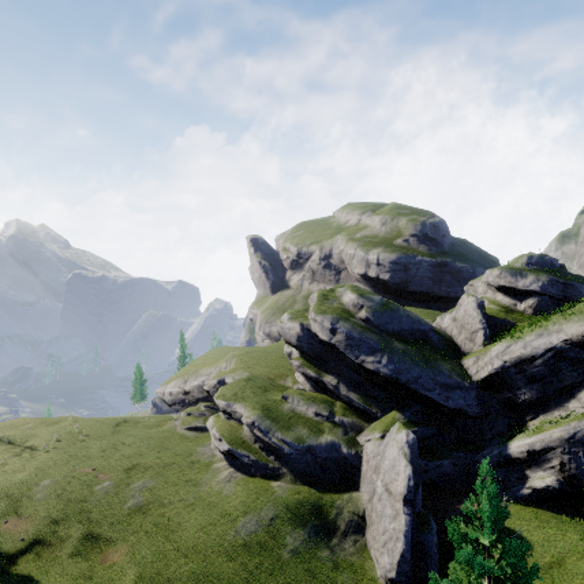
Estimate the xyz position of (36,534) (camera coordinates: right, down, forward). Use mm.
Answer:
(-17276, 16373, 27566)

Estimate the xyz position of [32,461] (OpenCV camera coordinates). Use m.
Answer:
(-23.76, 15.57, 37.34)

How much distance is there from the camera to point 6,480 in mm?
33082

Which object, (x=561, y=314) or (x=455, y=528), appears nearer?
(x=455, y=528)

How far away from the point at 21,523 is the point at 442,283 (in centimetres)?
5232

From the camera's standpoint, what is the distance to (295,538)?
29617 millimetres

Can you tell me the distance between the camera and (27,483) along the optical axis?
32.9m

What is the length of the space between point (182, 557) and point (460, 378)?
2335 cm

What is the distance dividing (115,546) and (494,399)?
28814mm

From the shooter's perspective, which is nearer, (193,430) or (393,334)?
(393,334)

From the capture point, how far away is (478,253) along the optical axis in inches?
2770

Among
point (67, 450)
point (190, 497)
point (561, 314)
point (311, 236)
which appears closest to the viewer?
point (561, 314)

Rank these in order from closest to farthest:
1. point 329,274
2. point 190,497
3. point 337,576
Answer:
point 337,576 < point 190,497 < point 329,274

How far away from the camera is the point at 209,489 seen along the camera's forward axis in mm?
33969

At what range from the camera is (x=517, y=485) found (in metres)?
31.3

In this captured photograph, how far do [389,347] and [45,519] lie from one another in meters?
28.6

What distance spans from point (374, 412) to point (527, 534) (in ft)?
41.7

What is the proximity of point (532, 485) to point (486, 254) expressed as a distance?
158 ft

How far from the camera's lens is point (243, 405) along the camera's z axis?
129ft

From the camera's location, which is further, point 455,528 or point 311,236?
point 311,236

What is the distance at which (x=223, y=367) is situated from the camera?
54213 millimetres

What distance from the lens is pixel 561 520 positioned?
28.4m

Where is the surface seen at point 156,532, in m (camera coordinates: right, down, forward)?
(-9.57, 16.88, 29.48)
